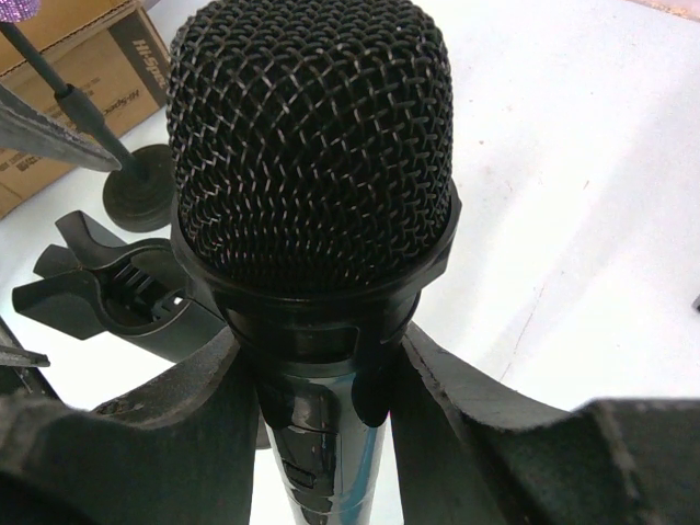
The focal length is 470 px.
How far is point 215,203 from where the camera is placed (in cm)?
7.4

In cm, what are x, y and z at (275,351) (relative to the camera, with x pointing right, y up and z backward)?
(-1.5, -1.7, -9.1)

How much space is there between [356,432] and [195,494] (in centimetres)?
6.2

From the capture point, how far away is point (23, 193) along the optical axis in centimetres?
52.0

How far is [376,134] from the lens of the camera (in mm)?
69

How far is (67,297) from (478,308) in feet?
1.03

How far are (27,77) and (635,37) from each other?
2.014ft

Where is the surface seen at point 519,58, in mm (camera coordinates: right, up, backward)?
(184, 222, -521)

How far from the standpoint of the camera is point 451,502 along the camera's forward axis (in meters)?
0.07

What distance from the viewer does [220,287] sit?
8.0 centimetres

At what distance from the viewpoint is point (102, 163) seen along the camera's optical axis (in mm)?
217

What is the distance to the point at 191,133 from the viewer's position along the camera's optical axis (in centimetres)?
7.1

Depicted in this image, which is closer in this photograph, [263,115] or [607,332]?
[263,115]

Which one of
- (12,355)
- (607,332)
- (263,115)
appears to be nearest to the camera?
(263,115)

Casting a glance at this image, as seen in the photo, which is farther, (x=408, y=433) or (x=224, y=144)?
(x=408, y=433)

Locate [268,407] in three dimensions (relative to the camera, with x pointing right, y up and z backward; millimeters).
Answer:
(-20, -35, -112)

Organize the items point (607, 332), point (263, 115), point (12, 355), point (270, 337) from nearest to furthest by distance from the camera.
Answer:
point (263, 115), point (270, 337), point (12, 355), point (607, 332)

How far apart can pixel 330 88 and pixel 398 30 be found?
0.02 m

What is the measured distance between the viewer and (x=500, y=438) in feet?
0.16

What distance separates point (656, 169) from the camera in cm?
43.9

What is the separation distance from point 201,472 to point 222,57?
0.06m

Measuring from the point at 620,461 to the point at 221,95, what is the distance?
61 mm

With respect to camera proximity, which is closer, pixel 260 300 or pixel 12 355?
pixel 260 300
